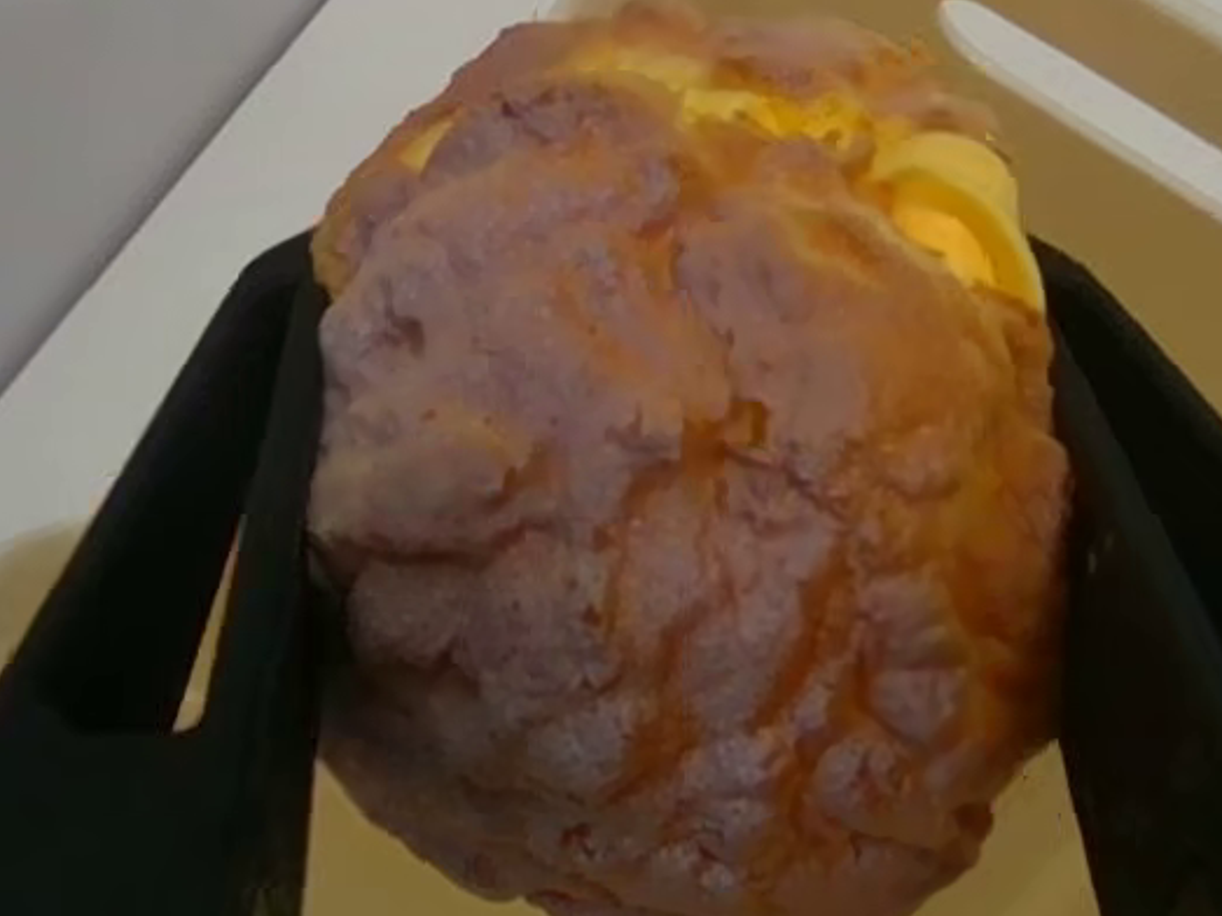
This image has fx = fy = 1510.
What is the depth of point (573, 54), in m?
0.127
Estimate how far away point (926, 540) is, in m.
0.099
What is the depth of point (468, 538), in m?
0.100
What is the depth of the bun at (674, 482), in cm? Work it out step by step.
True size ≈ 5.3 cm
Edges: (313, 473), (1067, 492)
Size in the image = √((1067 - 313)² + (492 - 473)²) = 754 px
Depth = focal length × true size / size in the image = 1510 × 5.3 / 754 = 10.6 cm
